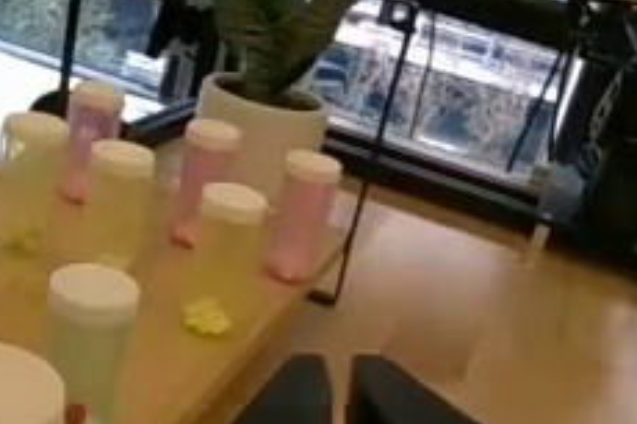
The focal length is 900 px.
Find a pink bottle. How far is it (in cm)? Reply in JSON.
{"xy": [311, 170], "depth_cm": 42.1}
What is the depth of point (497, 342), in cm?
52.0
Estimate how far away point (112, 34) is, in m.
3.085
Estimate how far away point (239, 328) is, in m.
0.384
